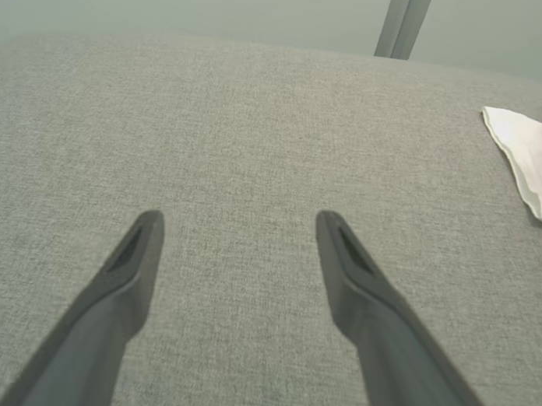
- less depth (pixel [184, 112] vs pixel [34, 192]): Pixel [34, 192].
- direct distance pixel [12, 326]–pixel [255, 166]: 15.8cm.
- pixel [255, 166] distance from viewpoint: 24.3cm.
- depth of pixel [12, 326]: 15.4cm.
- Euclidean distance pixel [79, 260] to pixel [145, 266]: 11.6cm.
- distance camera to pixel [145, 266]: 8.5cm.
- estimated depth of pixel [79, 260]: 18.0cm.
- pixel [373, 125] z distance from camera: 29.6cm.
